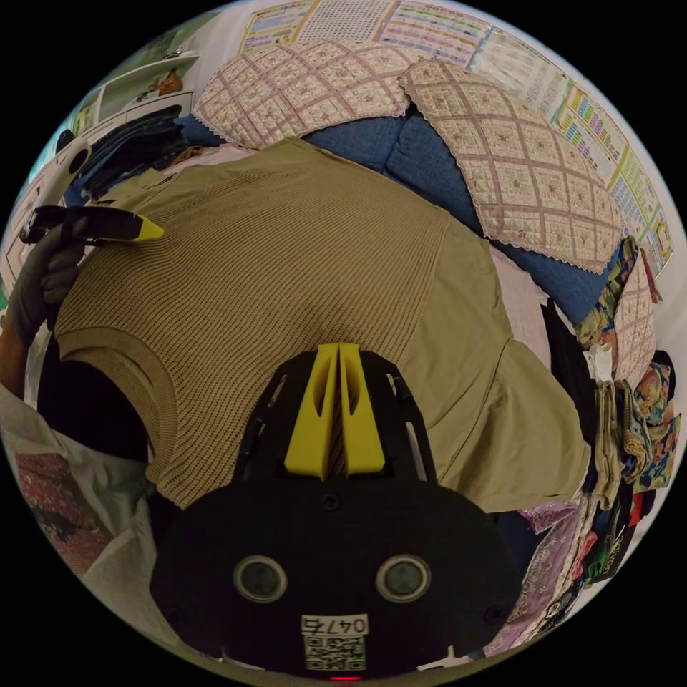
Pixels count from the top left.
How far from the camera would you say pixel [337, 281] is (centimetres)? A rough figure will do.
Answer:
26 centimetres
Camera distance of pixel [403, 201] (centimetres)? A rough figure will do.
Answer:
45 centimetres
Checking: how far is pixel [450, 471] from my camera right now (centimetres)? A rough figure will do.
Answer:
21 centimetres
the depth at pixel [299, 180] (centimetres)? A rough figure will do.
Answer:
38 centimetres
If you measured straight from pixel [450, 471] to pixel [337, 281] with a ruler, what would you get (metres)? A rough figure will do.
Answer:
0.29 metres
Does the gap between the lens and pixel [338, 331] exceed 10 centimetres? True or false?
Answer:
True
